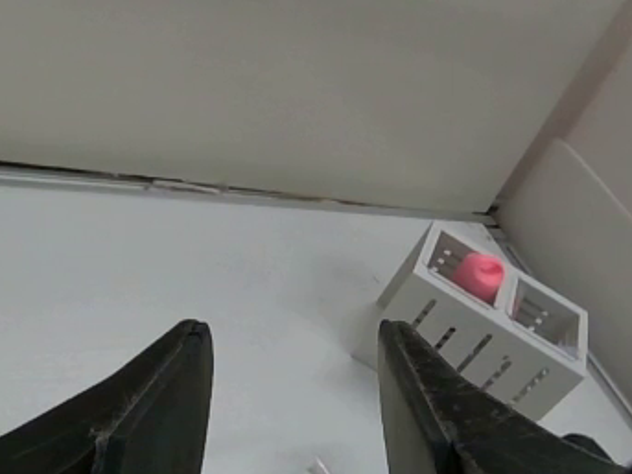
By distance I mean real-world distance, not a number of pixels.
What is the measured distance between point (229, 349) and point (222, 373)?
3.0cm

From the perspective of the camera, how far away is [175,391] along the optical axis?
110 millimetres

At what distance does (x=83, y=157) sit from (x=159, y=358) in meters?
0.692

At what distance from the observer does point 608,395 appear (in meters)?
0.910

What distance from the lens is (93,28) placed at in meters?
0.674

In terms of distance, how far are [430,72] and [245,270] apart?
1.111ft

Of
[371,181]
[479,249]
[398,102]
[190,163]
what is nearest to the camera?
[479,249]

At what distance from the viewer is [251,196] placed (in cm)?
86.8

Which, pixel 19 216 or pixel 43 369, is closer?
pixel 43 369

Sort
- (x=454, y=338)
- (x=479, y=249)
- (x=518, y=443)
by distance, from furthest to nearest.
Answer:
(x=479, y=249)
(x=454, y=338)
(x=518, y=443)

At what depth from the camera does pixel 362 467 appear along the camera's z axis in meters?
0.630

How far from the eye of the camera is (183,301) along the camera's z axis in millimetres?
685

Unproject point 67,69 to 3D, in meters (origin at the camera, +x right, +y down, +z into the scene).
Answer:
(-0.237, -0.160, 0.691)

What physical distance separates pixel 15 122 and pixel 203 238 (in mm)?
217

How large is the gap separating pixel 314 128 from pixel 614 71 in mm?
438

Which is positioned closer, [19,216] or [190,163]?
[19,216]

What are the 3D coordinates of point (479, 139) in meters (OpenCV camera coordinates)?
(0.227, -0.135, 1.001)

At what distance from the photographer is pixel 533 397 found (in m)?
0.677

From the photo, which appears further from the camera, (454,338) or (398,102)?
(398,102)

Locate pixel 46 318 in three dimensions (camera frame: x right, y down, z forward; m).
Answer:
(-0.226, 0.068, 0.603)

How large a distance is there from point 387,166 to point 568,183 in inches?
10.95

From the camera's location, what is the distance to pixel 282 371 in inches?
26.54

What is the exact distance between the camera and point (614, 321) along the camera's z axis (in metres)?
0.958
